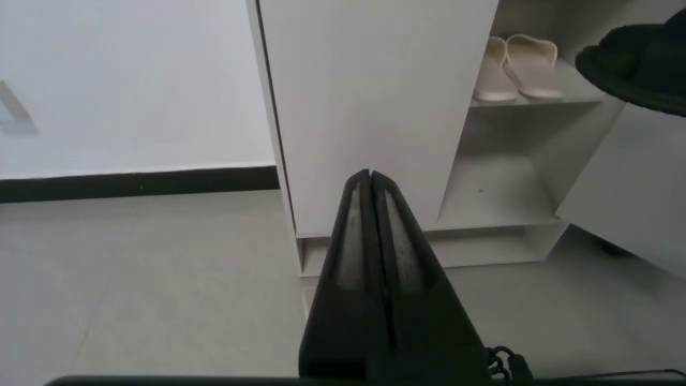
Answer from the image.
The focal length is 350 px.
(1) Compared with the bottom shelf seen at 493,198, is the cream slippers seen at 519,64 closer to the camera? True or false?
Solution: True
(2) The bottom shelf seen at 493,198 from the point at 295,277, distance?
Solution: About 42.1 cm
(3) Looking at this photo, would you say the point at 240,224 is nearer to the camera than the point at 319,186? True or false?
Solution: False
(4) Estimate, in the real 3D scene, the distance from the point at 181,128 to the cream slippers seen at 519,64.
Solution: About 65.5 cm
(5) how far apart the point at 319,186 and the point at 59,276
Solution: About 61.7 cm
(6) Find the distance between the point at 59,276 and the camera.
Solution: About 72.8 cm
(7) How far is the point at 29,142 located from the point at 269,309?
Solution: About 62.4 cm
